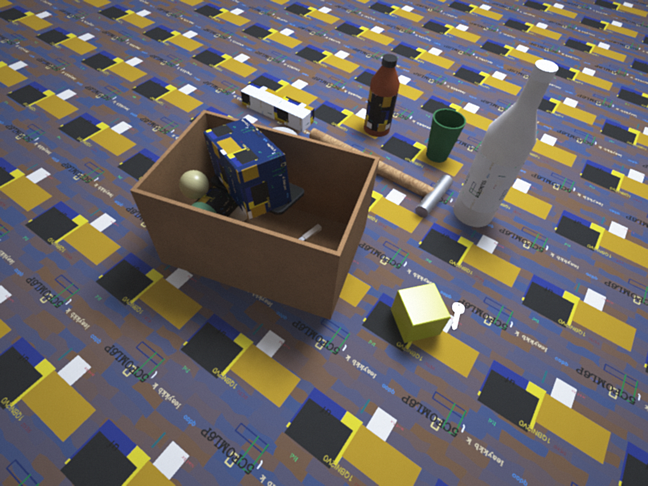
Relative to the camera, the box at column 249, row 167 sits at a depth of 542 millimeters.
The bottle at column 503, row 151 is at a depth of 651 millimeters.
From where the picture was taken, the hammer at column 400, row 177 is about 826 millimeters away.
